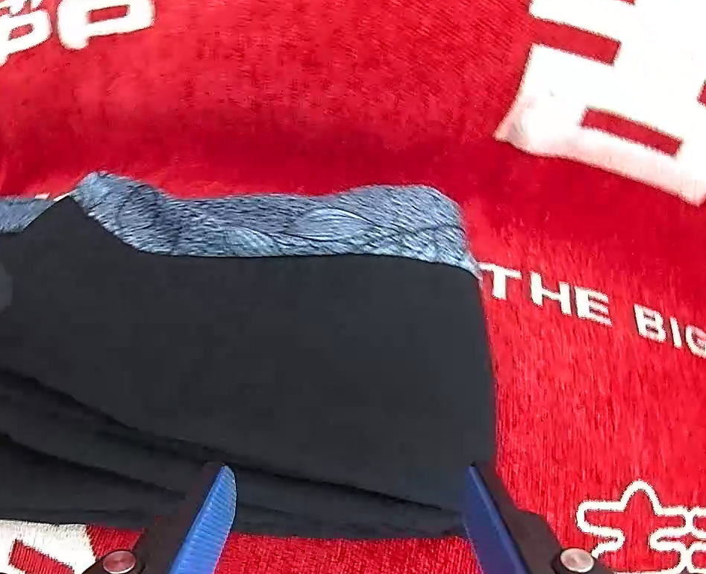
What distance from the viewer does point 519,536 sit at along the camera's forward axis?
0.077 metres

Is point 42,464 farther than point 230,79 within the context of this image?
No

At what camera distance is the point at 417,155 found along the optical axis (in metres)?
0.309

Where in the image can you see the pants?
(246,360)

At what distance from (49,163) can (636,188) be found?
47.4 cm

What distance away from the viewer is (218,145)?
1.044ft

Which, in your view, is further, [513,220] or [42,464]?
[513,220]

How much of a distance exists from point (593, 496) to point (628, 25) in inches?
10.72

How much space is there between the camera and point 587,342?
0.266 metres

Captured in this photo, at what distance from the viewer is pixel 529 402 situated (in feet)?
0.767

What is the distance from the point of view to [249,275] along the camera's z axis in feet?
0.721

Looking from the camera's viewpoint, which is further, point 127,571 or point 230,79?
point 230,79

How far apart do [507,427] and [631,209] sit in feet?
0.681

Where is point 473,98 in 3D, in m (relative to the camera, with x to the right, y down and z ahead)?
(0.075, -0.122, 0.268)

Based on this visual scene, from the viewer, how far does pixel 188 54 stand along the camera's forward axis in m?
0.258

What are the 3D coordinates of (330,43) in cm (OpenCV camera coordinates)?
(-1.3, -14.9, 25.2)

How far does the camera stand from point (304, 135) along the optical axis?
30.8 centimetres

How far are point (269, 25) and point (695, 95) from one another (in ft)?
0.896
